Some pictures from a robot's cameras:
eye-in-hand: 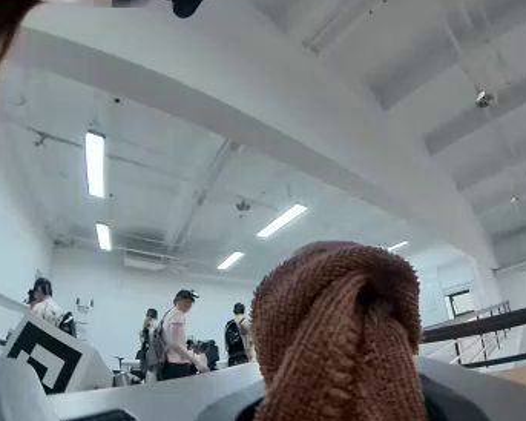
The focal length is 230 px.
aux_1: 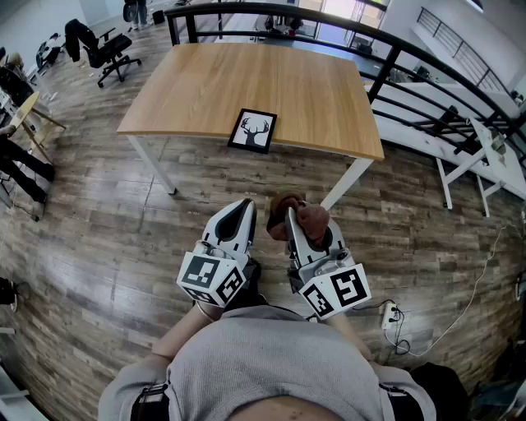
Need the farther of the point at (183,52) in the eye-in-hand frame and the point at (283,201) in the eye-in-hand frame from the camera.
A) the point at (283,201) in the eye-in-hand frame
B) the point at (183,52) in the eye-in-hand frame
A
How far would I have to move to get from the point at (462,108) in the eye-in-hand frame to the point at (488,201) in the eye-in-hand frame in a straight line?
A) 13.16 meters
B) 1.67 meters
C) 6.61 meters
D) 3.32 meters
D
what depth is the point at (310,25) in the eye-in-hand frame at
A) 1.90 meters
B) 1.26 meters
A
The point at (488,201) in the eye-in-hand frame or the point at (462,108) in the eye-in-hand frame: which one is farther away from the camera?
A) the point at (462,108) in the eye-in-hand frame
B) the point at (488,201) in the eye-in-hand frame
B
